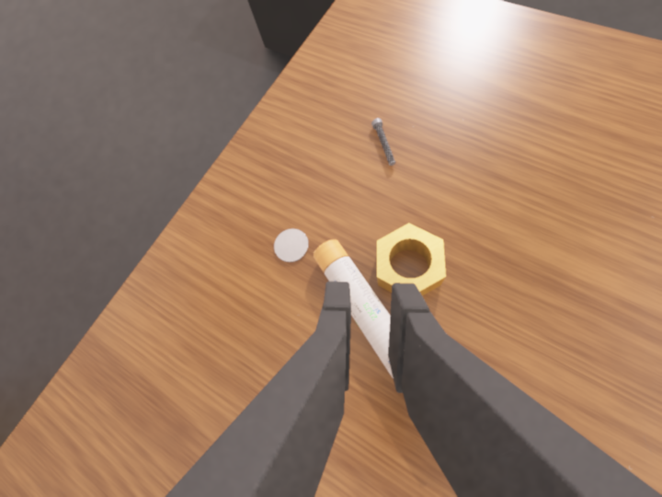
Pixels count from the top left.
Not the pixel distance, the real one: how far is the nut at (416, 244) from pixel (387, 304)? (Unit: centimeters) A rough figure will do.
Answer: Approx. 4 centimetres.
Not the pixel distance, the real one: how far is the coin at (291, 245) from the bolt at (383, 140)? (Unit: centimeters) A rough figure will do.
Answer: Approx. 10 centimetres.
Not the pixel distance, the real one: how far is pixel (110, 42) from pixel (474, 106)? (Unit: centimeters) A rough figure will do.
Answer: Approx. 204 centimetres.
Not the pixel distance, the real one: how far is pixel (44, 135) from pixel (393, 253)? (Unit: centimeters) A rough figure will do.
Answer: Approx. 191 centimetres.
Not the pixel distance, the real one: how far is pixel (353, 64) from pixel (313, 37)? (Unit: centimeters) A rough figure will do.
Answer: Approx. 5 centimetres.
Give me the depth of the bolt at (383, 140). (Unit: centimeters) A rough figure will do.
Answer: Approx. 26 centimetres.
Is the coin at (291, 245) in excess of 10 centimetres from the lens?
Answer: Yes.
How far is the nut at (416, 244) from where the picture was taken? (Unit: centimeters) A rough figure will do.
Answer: Approx. 22 centimetres.
